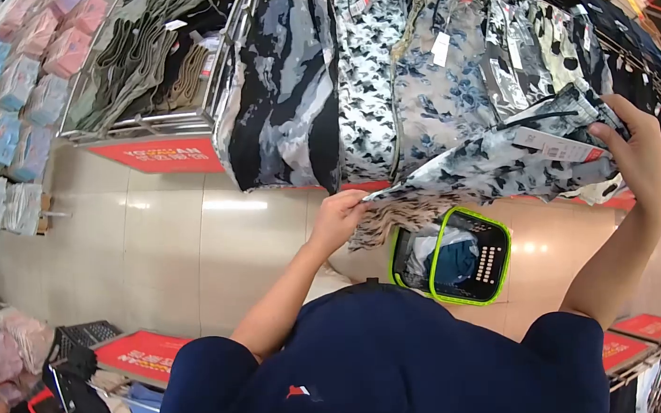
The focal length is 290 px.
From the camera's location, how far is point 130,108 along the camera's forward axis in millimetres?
779

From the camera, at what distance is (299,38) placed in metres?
0.77

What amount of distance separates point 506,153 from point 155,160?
130.6 cm

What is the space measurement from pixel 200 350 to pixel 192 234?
4.698ft

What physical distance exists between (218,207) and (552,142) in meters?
1.63

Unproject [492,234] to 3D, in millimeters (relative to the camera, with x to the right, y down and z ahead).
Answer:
(795, 128, 1265)

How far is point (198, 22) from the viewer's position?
84.8cm

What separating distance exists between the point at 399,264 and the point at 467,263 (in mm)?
506

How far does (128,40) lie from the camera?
55.5 cm

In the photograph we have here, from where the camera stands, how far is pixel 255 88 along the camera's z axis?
75.6 cm

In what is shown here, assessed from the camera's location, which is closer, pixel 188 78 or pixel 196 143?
pixel 188 78

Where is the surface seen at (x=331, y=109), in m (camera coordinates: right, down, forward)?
(0.002, -0.237, 0.681)

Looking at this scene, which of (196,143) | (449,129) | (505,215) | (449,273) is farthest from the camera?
(505,215)

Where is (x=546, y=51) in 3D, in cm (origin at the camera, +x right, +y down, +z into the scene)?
(81.5, -61.6, 76.0)

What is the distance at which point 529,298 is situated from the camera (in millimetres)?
1529

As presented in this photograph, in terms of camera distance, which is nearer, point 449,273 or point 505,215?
point 449,273

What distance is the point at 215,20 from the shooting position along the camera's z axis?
86.4 centimetres

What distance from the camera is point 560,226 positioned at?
4.910 feet

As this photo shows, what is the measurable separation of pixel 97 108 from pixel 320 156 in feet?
2.44

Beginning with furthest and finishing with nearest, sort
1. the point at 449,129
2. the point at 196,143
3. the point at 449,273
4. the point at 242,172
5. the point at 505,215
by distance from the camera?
the point at 505,215 → the point at 449,273 → the point at 196,143 → the point at 242,172 → the point at 449,129

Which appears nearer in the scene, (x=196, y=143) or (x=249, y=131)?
(x=249, y=131)

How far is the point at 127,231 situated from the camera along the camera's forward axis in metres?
1.61

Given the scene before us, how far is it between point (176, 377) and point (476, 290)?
1.29m
